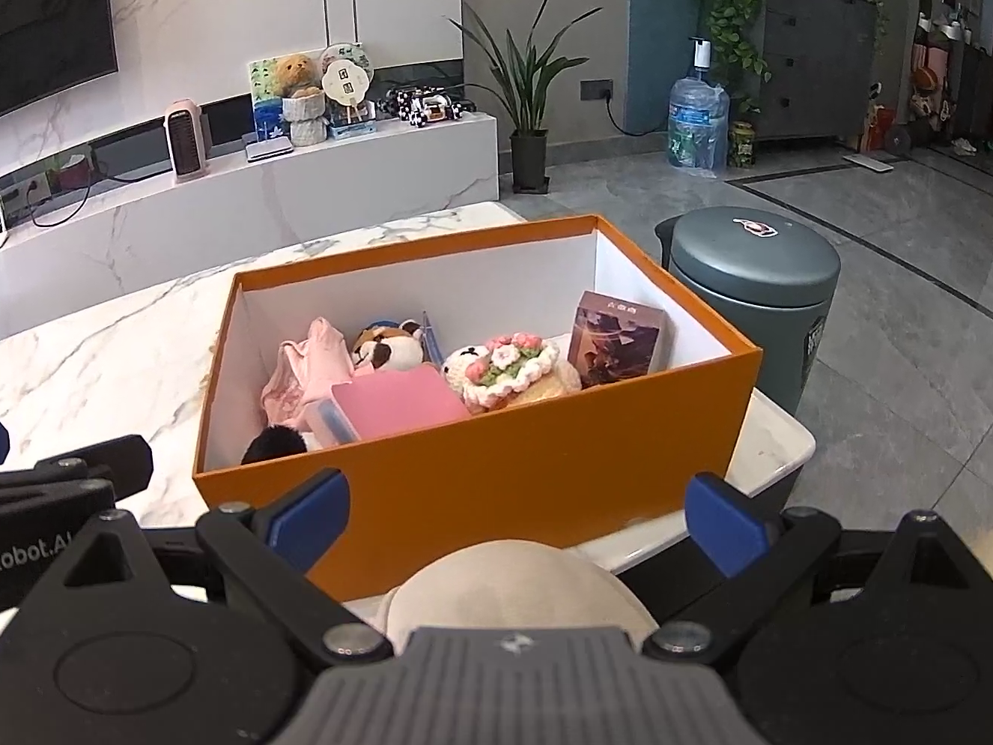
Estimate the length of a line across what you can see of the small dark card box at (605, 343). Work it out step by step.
Physical size ≈ 6.1 cm
Opposite edges: (571, 336), (661, 355)
Apparent size = √((661 − 571)² + (355 − 336)²) = 92 px
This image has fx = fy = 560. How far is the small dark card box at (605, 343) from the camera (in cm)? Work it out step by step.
Depth = focal length × physical size / apparent size = 560 × 6.1 / 92 = 37.1 cm
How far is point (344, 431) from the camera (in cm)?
26.4
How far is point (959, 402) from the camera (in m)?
0.944
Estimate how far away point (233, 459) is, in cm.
26.9
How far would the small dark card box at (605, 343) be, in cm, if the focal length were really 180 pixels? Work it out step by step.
Depth = focal length × physical size / apparent size = 180 × 6.1 / 92 = 11.9 cm
